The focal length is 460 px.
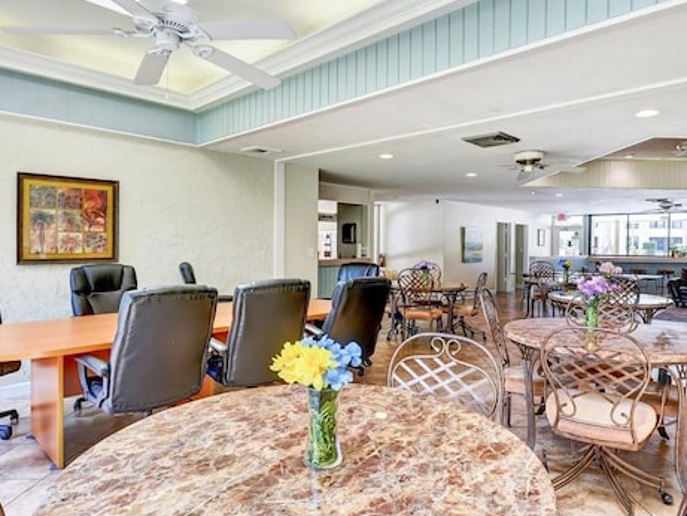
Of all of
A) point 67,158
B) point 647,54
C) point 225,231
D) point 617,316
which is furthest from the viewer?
point 225,231

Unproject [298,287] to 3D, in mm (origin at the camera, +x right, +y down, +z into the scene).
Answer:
(-274, 182, 2914)

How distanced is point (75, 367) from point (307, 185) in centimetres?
377

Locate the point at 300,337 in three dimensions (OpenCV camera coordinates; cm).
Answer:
(-28, 53, 305)

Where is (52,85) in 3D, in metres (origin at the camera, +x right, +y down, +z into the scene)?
(-2.47, -1.48, 4.07)

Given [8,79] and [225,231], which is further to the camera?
[225,231]

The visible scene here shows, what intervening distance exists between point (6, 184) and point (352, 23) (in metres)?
3.21

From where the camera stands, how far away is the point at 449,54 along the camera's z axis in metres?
2.66

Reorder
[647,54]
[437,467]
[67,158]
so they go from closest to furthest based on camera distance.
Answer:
[437,467], [647,54], [67,158]

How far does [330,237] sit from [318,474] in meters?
9.41

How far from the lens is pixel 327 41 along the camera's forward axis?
316cm

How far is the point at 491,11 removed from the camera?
244 centimetres

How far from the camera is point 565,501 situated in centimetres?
216

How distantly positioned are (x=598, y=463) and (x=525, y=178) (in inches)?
151

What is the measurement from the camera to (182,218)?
16.7 feet

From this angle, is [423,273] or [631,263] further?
[631,263]

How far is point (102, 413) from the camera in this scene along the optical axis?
3.54 metres

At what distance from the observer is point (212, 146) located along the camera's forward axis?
16.6ft

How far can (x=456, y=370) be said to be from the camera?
4359 mm

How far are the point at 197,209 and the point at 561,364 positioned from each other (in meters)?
4.18

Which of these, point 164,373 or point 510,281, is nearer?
point 164,373

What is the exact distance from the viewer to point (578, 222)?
1328 centimetres

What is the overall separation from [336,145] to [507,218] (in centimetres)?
882
